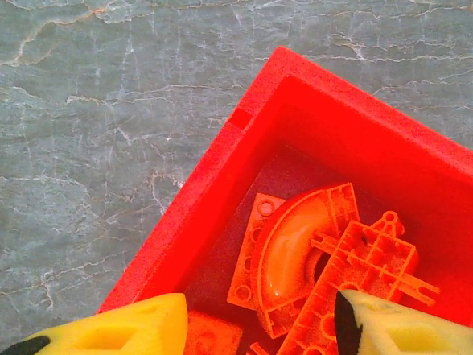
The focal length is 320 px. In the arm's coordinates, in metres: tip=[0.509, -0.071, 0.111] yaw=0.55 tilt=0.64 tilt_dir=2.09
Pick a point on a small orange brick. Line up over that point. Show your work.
Small orange brick: pixel (211, 347)
Where the gripper would land: (256, 285)
Gap right in the picture ≈ -0.022 m
Gap up in the picture ≈ -0.031 m
Picture right, in the arm's axes = (cos(yaw), sin(yaw)) = (cos(0.55), sin(0.55)) = (0.853, 0.523)
Picture up, in the arm's axes = (-sin(yaw), cos(yaw)) = (-0.523, 0.853)
Move = gap right * picture right + gap up * picture up = -0.022 * (0.853, 0.523) + (-0.031) * (-0.523, 0.853) = (-0.003, -0.038) m
Goal = tip + move = (0.509, -0.071) + (-0.003, -0.038) = (0.506, -0.109) m
Distance to move = sqrt((-0.003)^2 + (-0.038)^2) = 0.038 m
Lined up before the move (within 0.02 m)? 0.038 >= 0.02, so no
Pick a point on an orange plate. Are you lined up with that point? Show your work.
Orange plate: pixel (362, 270)
Where the gripper would land: (256, 285)
Gap right in the picture ≈ 0.049 m
Gap up in the picture ≈ 0.007 m
Picture right, in the arm's axes = (cos(yaw), sin(yaw)) = (cos(0.55), sin(0.55)) = (0.853, 0.523)
Picture up, in the arm's axes = (-sin(yaw), cos(yaw)) = (-0.523, 0.853)
Move = gap right * picture right + gap up * picture up = 0.049 * (0.853, 0.523) + 0.007 * (-0.523, 0.853) = (0.038, 0.032) m
Goal = tip + move = (0.509, -0.071) + (0.038, 0.032) = (0.547, -0.039) m
Distance to move = sqrt(0.038^2 + 0.032^2) = 0.050 m
Lined up (within 0.02 m)? 0.050 >= 0.02, so no
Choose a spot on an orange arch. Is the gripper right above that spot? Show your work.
Orange arch: pixel (294, 254)
Where the gripper would land: (256, 285)
Gap right in the picture ≈ 0.019 m
Gap up in the picture ≈ 0.014 m
Picture right, in the arm's axes = (cos(yaw), sin(yaw)) = (cos(0.55), sin(0.55)) = (0.853, 0.523)
Picture up, in the arm's axes = (-sin(yaw), cos(yaw)) = (-0.523, 0.853)
Move = gap right * picture right + gap up * picture up = 0.019 * (0.853, 0.523) + 0.014 * (-0.523, 0.853) = (0.009, 0.022) m
Goal = tip + move = (0.509, -0.071) + (0.009, 0.022) = (0.518, -0.049) m
Distance to move = sqrt(0.009^2 + 0.022^2) = 0.024 m
Lined up (within 0.02 m)? 0.024 >= 0.02, so no
